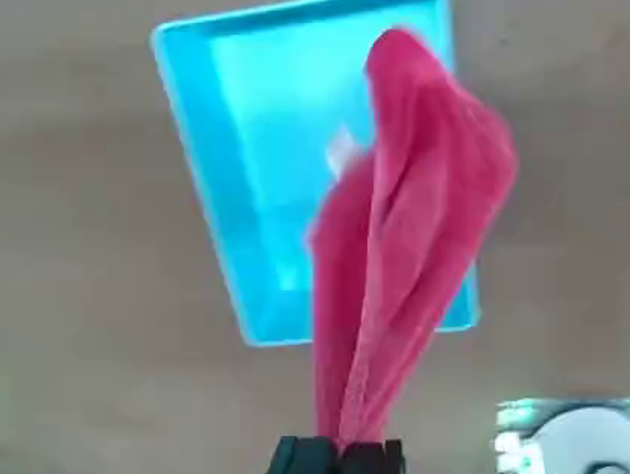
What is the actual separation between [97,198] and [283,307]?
0.247 metres

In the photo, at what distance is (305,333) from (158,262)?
0.714 feet

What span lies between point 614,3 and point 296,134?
1.069ft

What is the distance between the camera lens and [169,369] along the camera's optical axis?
800 millimetres

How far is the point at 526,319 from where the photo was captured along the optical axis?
2.187 feet

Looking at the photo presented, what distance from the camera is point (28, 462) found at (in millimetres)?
933

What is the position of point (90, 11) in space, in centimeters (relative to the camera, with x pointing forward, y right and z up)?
(62.1, -21.9, 22.1)

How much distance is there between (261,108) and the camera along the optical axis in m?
0.628

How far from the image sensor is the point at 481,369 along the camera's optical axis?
70.7 centimetres

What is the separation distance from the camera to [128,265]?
742 mm

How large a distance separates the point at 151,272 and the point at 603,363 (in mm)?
563

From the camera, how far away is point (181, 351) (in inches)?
30.85

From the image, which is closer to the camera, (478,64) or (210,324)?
(478,64)

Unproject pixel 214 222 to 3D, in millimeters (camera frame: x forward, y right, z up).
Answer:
(581, -95, 13)

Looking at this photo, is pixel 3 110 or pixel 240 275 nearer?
pixel 240 275

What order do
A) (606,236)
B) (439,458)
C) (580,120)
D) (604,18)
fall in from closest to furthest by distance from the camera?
1. (604,18)
2. (580,120)
3. (606,236)
4. (439,458)

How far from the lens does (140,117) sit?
659 mm

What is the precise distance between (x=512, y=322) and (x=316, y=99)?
338mm

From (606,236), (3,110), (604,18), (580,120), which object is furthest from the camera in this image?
(3,110)

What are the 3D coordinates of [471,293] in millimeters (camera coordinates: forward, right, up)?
(568, 155, -56)

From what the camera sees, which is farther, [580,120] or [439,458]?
[439,458]

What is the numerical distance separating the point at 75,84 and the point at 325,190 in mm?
284

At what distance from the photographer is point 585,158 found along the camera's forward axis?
57.9 centimetres
